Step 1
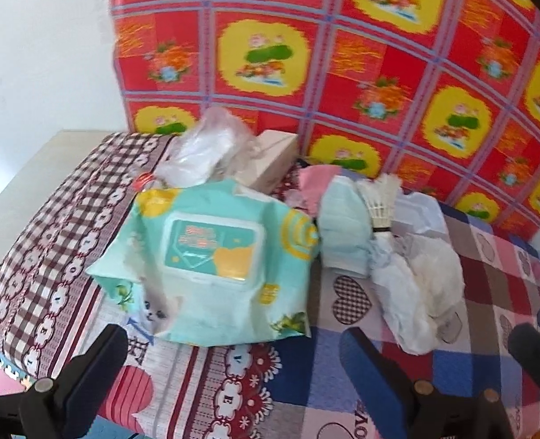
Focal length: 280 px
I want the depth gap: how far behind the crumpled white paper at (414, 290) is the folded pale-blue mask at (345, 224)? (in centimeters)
7.3 cm

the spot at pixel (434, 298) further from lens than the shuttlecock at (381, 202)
no

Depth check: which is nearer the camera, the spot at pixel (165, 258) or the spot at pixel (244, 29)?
the spot at pixel (165, 258)

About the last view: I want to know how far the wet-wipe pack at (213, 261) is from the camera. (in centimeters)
23.1 cm

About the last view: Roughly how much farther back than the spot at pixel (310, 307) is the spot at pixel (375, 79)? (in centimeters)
4.8 cm

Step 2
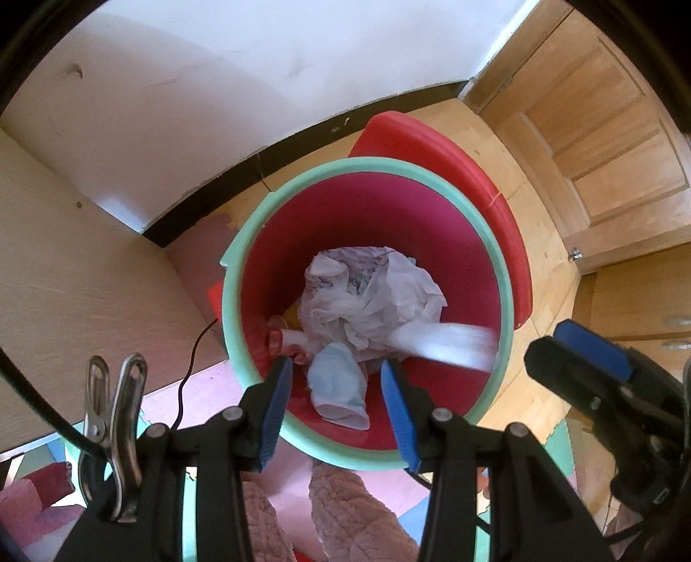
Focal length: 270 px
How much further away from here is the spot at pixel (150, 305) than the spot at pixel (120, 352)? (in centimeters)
15.2 cm

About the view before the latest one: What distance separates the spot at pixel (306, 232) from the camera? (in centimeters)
25.3 cm

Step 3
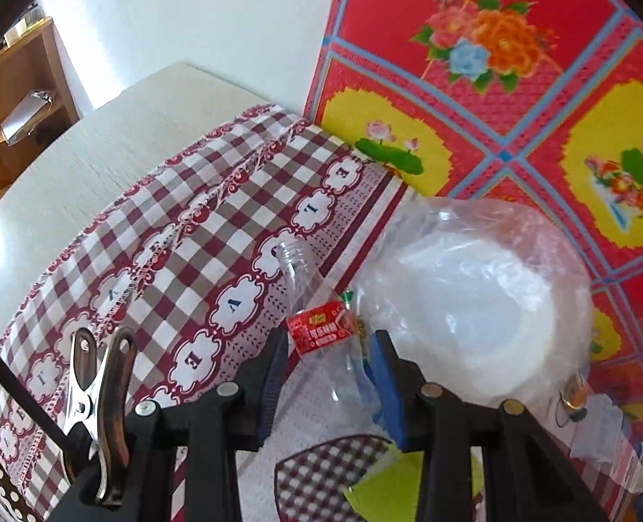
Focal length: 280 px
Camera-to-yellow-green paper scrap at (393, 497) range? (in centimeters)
10.5 cm

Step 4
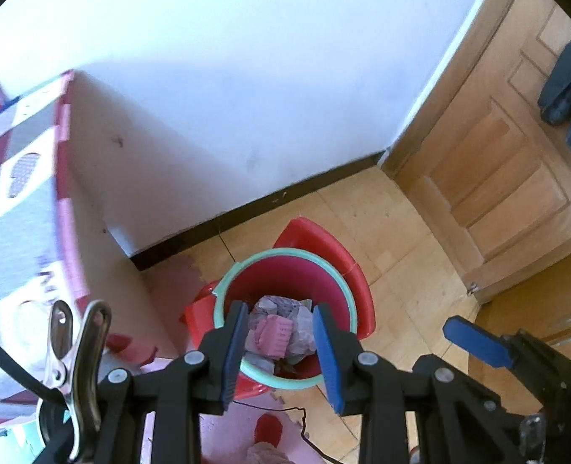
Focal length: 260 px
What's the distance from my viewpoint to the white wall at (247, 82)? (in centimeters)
50.0 cm

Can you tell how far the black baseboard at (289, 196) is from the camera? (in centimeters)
110.4 cm

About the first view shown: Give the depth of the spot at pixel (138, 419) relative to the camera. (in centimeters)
16.4 cm

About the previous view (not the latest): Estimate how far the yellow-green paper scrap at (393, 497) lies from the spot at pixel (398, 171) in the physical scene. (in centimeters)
24.9 cm

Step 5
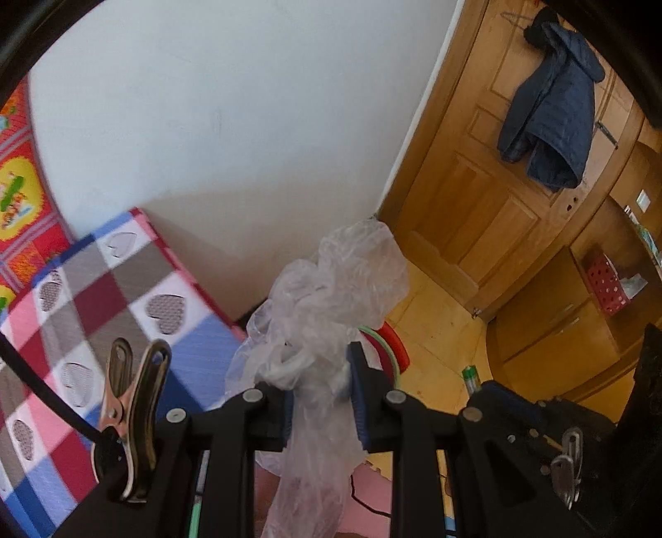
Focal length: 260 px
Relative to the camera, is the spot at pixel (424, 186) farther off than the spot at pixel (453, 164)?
yes

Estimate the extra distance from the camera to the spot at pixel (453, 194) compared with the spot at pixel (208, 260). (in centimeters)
51.9 cm

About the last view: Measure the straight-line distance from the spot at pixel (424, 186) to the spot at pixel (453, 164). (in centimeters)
21.3 cm

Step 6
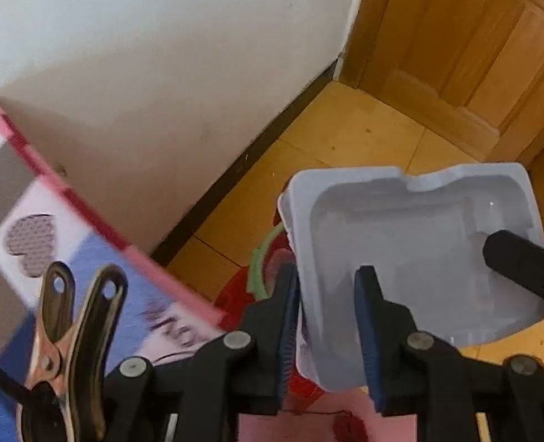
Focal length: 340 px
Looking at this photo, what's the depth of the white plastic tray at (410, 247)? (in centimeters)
13.7 cm

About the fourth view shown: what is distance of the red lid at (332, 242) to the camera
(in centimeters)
50.9 cm

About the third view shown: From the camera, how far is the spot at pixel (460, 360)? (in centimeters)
13.3 cm

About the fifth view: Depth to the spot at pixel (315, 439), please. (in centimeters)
9.3 cm

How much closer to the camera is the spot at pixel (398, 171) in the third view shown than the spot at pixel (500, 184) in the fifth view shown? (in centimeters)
67.0 cm

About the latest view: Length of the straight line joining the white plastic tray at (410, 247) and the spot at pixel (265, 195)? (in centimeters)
100.0 cm

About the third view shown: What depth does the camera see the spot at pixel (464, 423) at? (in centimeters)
5.9 cm

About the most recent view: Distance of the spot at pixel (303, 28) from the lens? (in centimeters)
93.1 cm

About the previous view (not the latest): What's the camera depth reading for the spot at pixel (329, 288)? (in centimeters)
12.4 cm

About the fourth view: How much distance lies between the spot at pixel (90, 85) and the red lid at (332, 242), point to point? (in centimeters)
54.0 cm

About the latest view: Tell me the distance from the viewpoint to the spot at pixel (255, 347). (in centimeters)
8.4 cm

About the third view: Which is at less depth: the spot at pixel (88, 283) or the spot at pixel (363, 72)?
the spot at pixel (88, 283)

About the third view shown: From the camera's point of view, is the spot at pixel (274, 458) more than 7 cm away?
yes

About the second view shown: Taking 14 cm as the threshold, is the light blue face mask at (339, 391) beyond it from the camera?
yes

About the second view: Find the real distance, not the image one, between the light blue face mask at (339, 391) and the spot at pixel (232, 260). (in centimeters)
15.9 cm

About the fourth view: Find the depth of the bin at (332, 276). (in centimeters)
48.0 cm

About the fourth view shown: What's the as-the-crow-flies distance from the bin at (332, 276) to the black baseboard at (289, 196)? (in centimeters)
67.2 cm

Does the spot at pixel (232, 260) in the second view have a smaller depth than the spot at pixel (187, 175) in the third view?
yes

